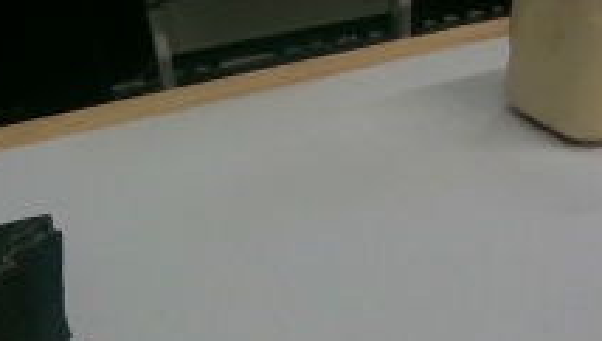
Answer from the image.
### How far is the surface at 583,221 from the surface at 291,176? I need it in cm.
~15.2cm

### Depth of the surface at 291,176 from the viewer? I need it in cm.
~34.5cm

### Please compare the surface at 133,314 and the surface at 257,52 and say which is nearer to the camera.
the surface at 133,314

